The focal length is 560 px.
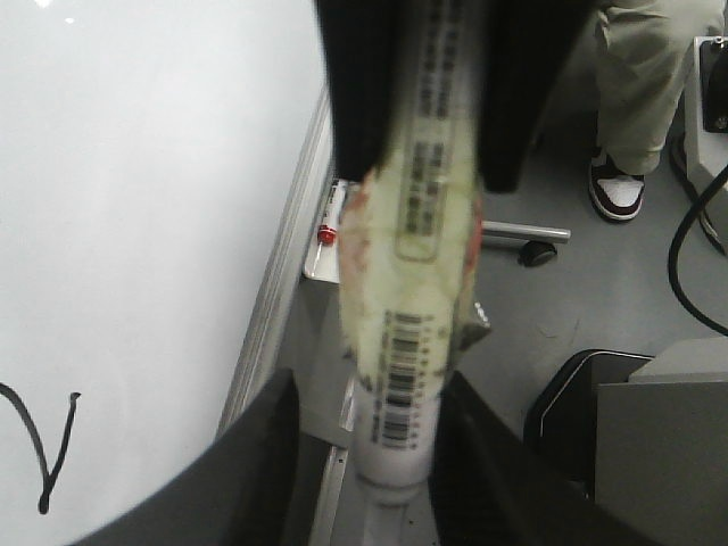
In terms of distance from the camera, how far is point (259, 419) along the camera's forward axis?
91 mm

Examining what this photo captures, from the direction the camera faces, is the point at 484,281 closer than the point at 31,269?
No

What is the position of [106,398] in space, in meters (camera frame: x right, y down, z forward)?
(-0.106, 0.061, 0.232)

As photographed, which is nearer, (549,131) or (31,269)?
(31,269)

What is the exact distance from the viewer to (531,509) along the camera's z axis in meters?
0.069

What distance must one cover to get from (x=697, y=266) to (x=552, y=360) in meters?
0.343

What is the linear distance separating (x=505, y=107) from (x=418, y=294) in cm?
2.9

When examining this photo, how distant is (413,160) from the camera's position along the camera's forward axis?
3.02 inches

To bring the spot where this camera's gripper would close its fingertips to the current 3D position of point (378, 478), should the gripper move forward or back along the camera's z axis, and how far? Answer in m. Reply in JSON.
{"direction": "back", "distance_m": 0.021}

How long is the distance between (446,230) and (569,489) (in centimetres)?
3.8

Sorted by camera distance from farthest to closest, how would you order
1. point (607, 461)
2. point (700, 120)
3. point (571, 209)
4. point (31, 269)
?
point (571, 209), point (607, 461), point (700, 120), point (31, 269)

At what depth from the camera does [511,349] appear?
1096mm

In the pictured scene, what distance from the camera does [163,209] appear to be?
25.8cm

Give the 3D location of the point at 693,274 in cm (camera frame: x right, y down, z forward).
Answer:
(63.9, 4.7, 110.2)

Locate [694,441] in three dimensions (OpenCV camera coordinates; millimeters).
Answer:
(350, 204, 602)

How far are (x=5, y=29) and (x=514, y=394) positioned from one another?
1.008m

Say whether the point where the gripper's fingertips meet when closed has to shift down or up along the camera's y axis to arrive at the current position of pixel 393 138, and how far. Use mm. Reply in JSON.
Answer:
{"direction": "up", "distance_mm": 48}

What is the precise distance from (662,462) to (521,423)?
1.302ft

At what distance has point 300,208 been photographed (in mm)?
313

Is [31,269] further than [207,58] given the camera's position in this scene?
No

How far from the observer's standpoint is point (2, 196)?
21.3 cm

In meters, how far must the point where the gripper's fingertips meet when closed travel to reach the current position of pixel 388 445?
0.024

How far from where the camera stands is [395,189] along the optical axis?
3.11 inches

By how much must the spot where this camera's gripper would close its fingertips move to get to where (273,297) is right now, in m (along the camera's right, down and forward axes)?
(-0.048, -0.008, 0.178)

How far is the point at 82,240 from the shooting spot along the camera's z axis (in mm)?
232

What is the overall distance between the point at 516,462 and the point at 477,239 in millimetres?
33

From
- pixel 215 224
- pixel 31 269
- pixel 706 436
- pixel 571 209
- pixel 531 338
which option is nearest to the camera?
pixel 31 269
